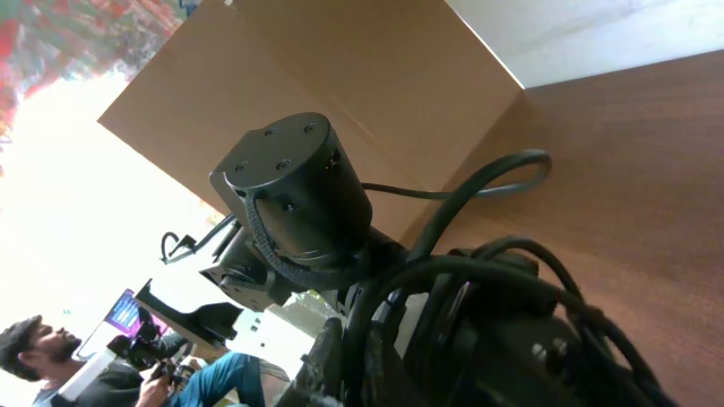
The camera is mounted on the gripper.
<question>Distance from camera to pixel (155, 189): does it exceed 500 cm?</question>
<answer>no</answer>
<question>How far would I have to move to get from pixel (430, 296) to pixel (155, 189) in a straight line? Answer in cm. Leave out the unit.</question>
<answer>268.1</answer>
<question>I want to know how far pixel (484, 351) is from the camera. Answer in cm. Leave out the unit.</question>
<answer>14.1</answer>
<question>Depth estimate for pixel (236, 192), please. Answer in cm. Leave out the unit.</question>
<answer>17.4</answer>
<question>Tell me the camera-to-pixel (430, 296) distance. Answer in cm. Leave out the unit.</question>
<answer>15.5</answer>
